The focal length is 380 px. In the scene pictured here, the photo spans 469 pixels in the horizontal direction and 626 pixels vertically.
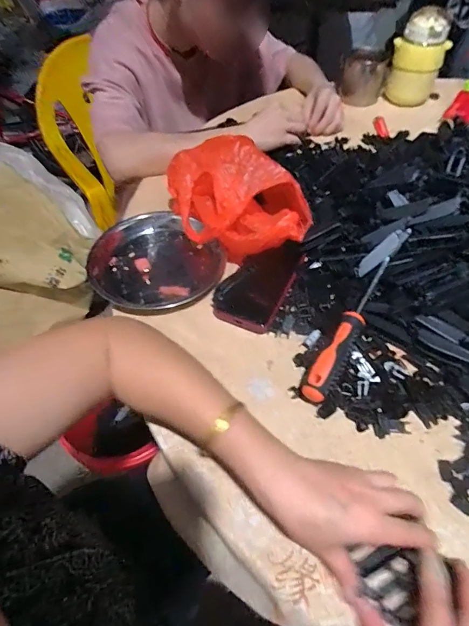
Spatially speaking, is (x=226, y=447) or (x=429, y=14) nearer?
(x=226, y=447)

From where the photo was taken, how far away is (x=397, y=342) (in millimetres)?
453

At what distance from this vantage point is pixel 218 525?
0.351 m

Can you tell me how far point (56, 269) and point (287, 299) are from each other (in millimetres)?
810

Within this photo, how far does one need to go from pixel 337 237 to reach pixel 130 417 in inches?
31.34

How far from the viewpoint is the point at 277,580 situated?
12.67 inches

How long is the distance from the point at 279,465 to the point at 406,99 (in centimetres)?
91.7

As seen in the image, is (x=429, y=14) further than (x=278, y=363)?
Yes

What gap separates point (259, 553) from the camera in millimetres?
335

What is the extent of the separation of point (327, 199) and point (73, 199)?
778mm

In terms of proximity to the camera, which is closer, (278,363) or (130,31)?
(278,363)

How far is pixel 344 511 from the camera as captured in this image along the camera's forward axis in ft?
0.945

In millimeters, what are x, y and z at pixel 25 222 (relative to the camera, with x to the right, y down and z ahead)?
(-546, -235, 996)

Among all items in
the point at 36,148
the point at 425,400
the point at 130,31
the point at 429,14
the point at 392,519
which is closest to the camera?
the point at 392,519

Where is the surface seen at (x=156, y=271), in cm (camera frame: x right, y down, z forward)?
(-11.0, -5.8, 53.3)

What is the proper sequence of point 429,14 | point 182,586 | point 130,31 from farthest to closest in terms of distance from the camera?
1. point 429,14
2. point 130,31
3. point 182,586

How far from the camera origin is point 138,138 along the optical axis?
2.202ft

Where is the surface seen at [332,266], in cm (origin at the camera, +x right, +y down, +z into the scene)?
(13.0, -6.1, 50.3)

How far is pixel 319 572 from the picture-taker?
1.074 ft

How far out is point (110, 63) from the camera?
66.2 centimetres

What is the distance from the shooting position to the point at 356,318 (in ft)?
1.416

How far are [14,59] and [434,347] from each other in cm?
159.9

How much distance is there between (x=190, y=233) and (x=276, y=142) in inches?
11.13
